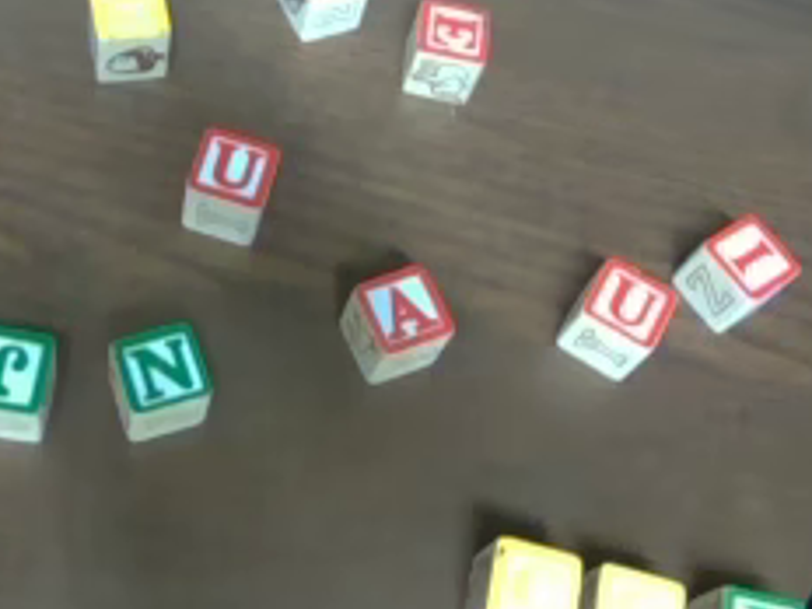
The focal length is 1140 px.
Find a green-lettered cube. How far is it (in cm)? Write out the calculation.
Pixel: (159, 369)
Edge pixels: (147, 334), (174, 428)
Size in the image = sqrt((174 - 147)^2 + (428 - 334)^2) = 98 px
Physical size: about 3.4 cm
Distance from the camera = focal length * physical size / size in the image = 1140 * 3.4 / 98 = 39.6 cm
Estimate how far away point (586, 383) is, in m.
0.45
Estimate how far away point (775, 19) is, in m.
0.55
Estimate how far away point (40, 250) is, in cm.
44.4
